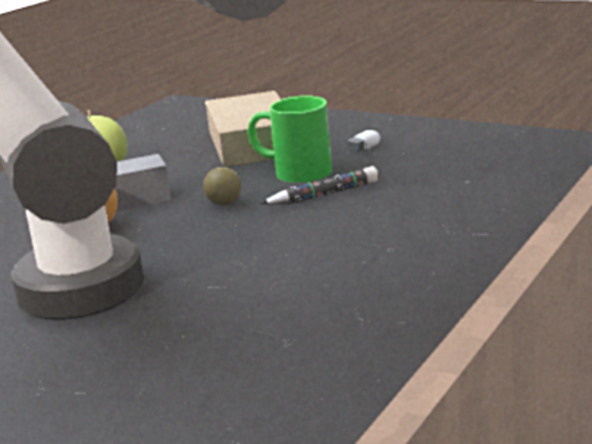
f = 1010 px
Input: How much distance separates the camera from point column 78, row 287?
Output: Approx. 92.7cm
Input: For the log: distance between the mug at column 296, row 138 and the marker at column 323, row 187?
Output: Approx. 7.4cm
Input: Estimate the distance that separates the box at column 237, row 127 and the block at column 141, row 183.
Output: Approx. 15.9cm
Input: Distance of the mug at column 296, row 138 from camera < 200cm?
Output: Yes
Input: Guess how far the box at column 237, row 127 is from the lens.
Output: Approx. 127.0cm
Input: Estimate the camera's range to the block at column 141, row 183.
Output: Approx. 117.2cm
